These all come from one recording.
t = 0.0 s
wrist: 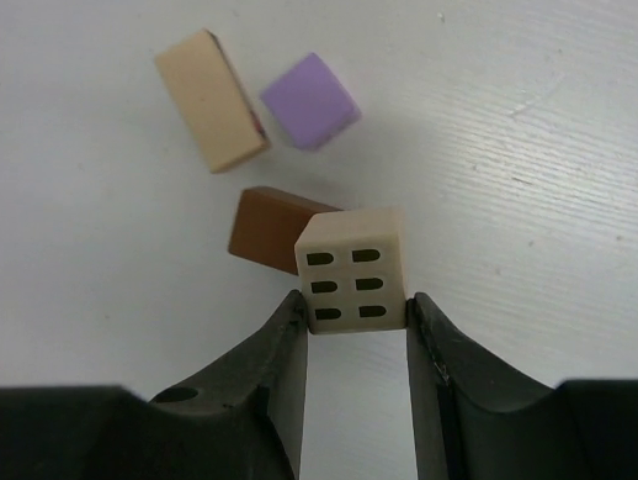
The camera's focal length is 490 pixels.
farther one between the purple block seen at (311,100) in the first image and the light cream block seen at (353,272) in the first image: The purple block
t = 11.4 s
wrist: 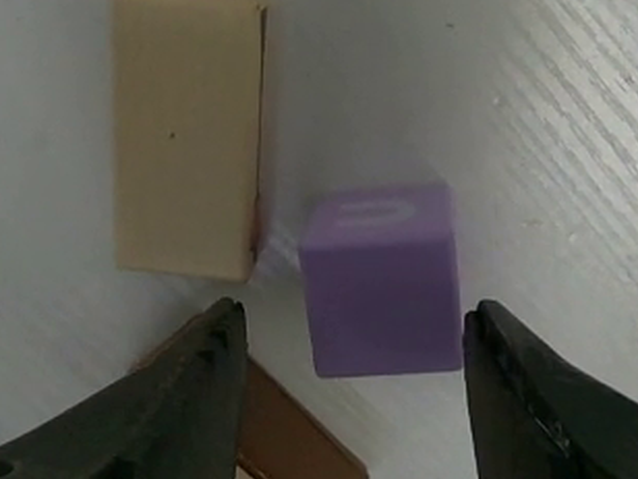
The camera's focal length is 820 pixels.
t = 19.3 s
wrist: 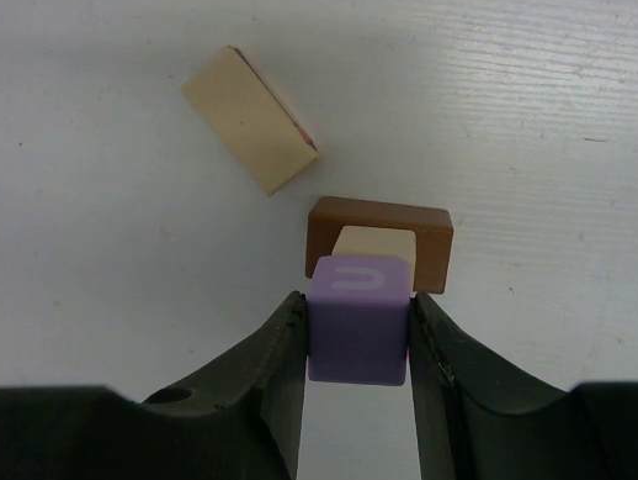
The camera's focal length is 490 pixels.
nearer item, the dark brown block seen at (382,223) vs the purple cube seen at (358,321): The purple cube
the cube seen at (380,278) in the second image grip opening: 0.029 metres
